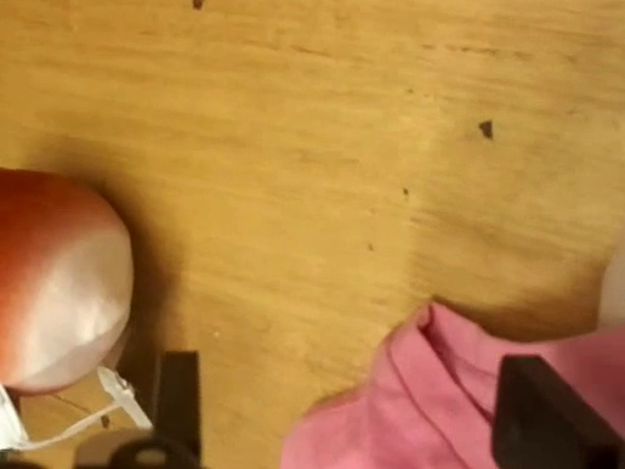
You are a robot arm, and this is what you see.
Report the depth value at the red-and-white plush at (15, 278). That's 10.0 inches.
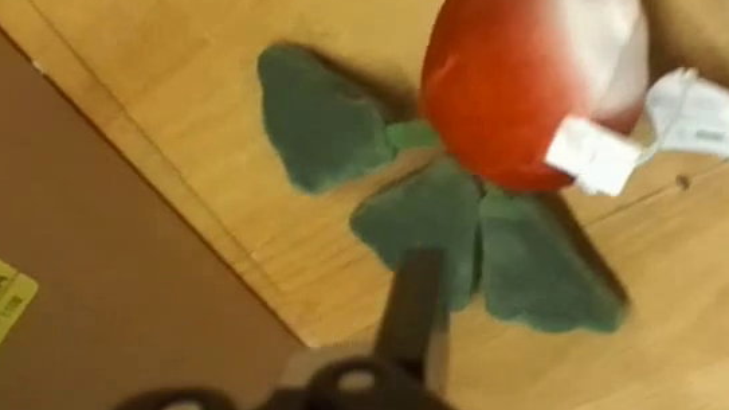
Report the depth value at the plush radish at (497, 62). That's 11.8 inches.
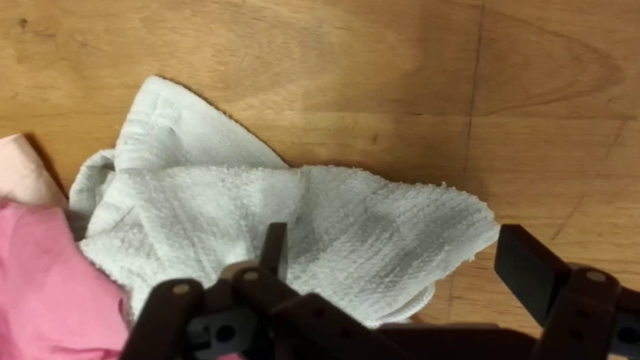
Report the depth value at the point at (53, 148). That's 9.3 inches.
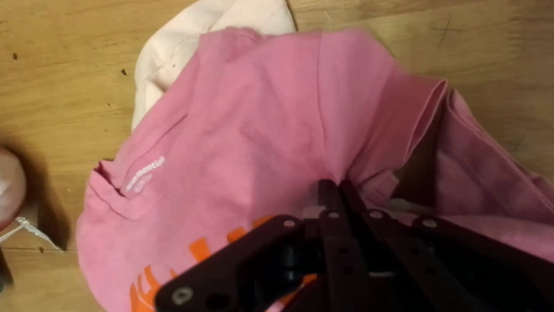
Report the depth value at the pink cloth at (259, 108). That's 6.8 inches.
